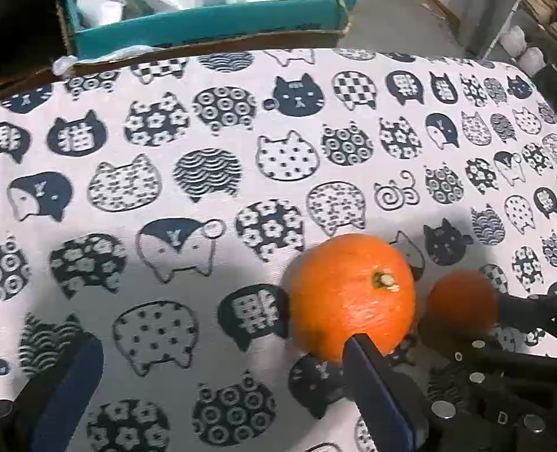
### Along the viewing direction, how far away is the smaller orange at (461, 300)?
The smaller orange at (461, 300) sits about 0.175 m away.

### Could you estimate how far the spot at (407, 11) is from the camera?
About 1.246 m.

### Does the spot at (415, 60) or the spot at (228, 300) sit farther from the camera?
It's the spot at (415, 60).

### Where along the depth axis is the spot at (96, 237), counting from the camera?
That's 0.169 m.

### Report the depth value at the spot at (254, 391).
0.162 m, roughly.

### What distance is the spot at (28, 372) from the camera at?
It's 0.119 m away.

